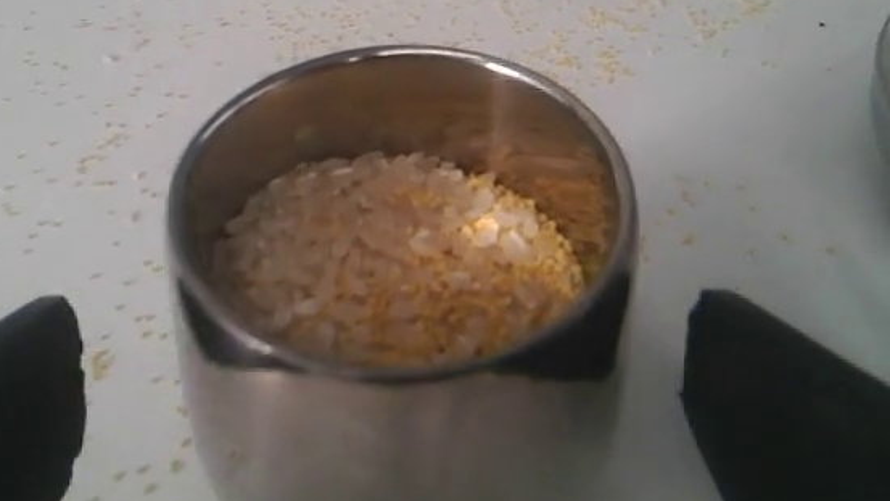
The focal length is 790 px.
[request] How far is the cup at pixel (409, 448) from where the fingertips are?
a. 22 millimeters
b. 10 millimeters
[reply] a
